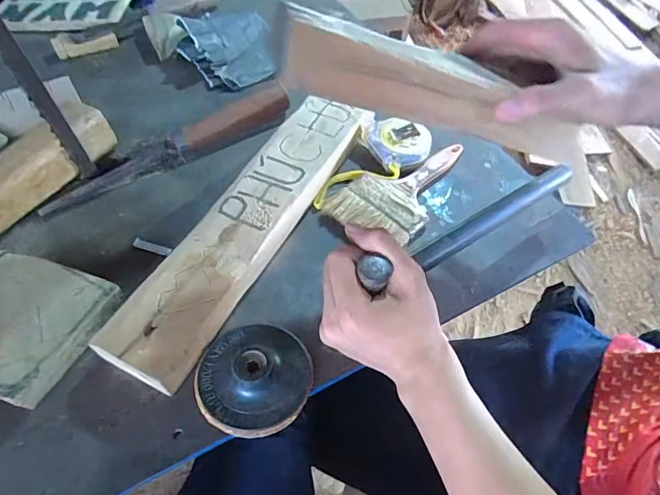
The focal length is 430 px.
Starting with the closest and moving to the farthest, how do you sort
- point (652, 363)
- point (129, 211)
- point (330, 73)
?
point (330, 73)
point (652, 363)
point (129, 211)

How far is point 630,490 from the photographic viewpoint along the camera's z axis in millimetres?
277

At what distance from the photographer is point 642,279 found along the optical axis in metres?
1.373

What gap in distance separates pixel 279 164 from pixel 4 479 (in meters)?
0.340

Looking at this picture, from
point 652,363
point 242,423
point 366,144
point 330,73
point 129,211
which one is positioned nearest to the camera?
point 330,73

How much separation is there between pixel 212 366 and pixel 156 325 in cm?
5.3

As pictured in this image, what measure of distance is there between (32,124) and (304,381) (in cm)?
42.2

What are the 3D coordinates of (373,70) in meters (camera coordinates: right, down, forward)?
(0.028, -0.112, 0.288)

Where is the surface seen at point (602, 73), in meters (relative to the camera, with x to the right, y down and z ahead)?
(0.193, -0.122, 0.315)

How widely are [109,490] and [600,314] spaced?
1358mm

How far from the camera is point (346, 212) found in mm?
441

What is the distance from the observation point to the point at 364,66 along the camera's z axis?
28.6 cm

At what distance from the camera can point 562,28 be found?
32.9 centimetres

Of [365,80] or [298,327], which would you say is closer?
[365,80]

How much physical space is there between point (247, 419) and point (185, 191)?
0.259m

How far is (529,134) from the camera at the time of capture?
0.333 metres

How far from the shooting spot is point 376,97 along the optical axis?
300 millimetres

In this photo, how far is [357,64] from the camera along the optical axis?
284 mm

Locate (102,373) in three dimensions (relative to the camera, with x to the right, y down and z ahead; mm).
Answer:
(-181, 101, 339)

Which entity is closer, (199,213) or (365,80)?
(365,80)

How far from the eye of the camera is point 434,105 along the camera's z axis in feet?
1.032

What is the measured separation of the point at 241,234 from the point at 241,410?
153 mm
